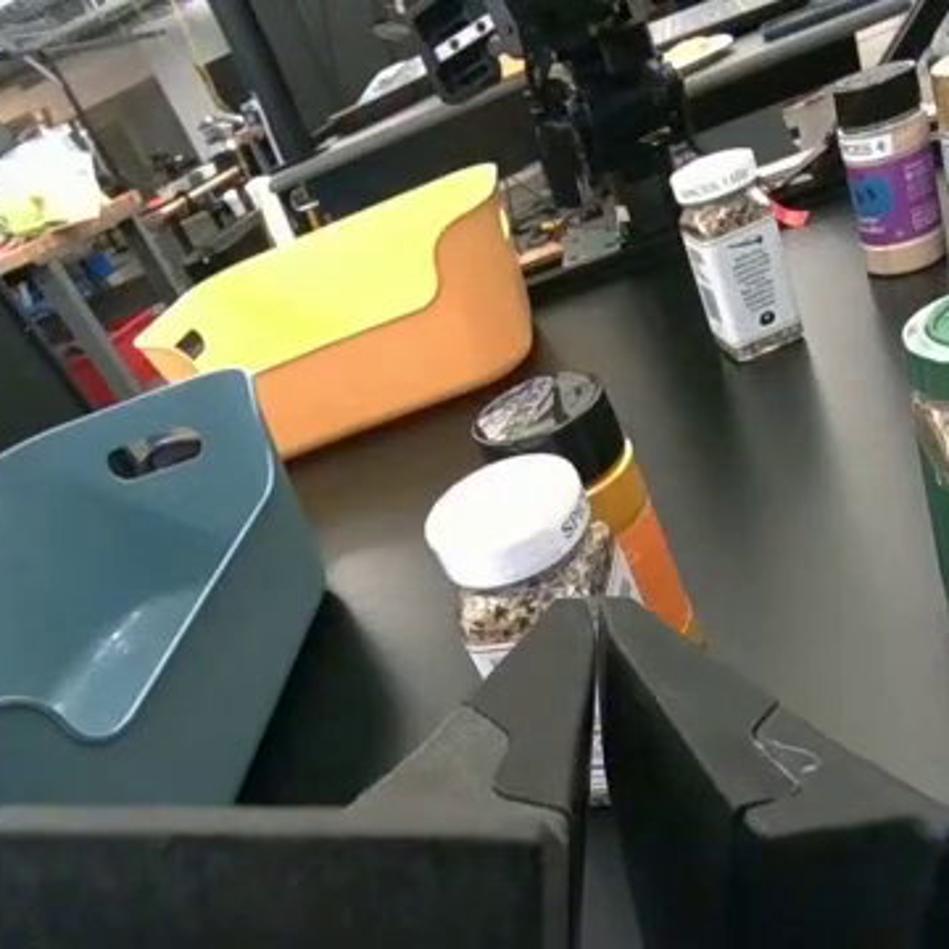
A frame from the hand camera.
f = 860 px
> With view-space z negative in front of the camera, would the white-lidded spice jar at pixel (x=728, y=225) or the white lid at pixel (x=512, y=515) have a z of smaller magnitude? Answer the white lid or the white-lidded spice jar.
the white lid
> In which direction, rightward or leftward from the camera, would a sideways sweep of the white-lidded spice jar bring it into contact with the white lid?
leftward
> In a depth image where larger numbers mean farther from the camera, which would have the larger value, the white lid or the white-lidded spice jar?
the white-lidded spice jar
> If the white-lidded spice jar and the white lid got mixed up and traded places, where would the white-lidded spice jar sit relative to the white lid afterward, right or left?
left
